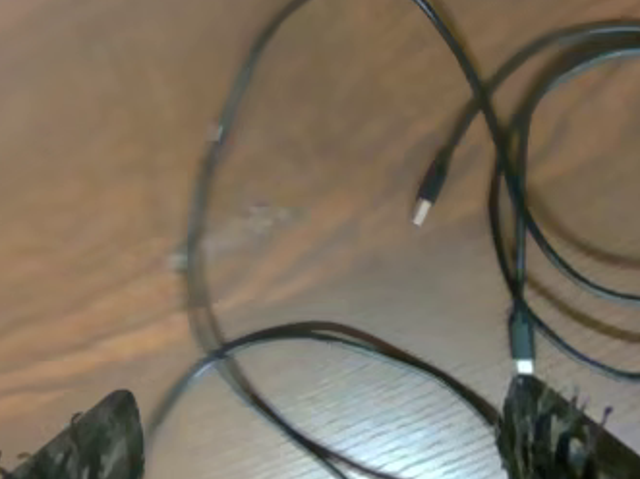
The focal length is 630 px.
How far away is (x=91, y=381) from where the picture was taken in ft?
1.305

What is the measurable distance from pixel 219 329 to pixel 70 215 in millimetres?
122

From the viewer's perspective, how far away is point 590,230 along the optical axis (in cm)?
31.3

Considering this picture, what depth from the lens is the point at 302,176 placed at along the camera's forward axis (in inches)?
13.78

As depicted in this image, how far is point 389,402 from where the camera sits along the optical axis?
0.347m

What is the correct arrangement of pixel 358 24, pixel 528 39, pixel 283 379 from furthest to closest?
pixel 283 379 > pixel 358 24 > pixel 528 39

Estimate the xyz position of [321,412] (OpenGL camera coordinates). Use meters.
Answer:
(0.001, -0.097, -0.358)

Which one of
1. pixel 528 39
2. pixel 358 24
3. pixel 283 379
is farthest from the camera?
pixel 283 379

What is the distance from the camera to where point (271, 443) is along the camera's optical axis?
1.208ft

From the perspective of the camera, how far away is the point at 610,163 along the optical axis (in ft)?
1.011

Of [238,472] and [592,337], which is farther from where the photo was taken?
[238,472]

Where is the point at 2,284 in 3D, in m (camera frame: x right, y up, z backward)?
(-0.210, -0.030, -0.411)

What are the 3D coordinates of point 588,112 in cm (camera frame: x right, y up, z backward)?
(13.2, 6.3, -30.9)

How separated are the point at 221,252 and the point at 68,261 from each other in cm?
10.6

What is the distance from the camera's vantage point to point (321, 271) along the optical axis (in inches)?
13.83

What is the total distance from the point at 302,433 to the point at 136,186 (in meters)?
0.176

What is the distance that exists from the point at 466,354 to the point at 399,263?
5.9cm

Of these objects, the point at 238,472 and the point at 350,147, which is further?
the point at 238,472

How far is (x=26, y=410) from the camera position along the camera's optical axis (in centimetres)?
41.4

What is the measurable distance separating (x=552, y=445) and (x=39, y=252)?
386 millimetres

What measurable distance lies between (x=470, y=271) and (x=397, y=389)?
0.076 m

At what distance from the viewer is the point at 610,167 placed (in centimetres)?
30.8

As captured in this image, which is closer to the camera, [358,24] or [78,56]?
[358,24]
